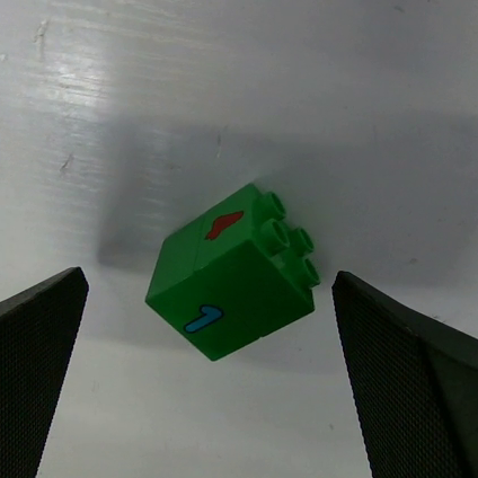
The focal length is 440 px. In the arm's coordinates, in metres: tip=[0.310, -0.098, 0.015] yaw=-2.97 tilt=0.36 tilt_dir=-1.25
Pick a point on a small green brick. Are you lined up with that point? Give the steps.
Small green brick: pixel (235, 276)
Spot straight below the gripper: (207, 278)
Error right in the image ~ 0.010 m
Error up in the image ~ 0.019 m
Image right, in the arm's axes = (cos(yaw), sin(yaw)) = (cos(-2.97), sin(-2.97)) = (-0.985, -0.171)
Image up, in the arm's axes = (-sin(yaw), cos(yaw)) = (0.171, -0.985)
Move = error right * image right + error up * image up = 0.010 * (-0.985, -0.171) + 0.019 * (0.171, -0.985) = (-0.007, -0.020) m
New position = tip + move = (0.310, -0.098) + (-0.007, -0.020) = (0.303, -0.118) m
Distance to move = sqrt((-0.007)**2 + (-0.020)**2) = 0.021 m
Lined up (within 0.02 m)? 0.021 >= 0.02, so no
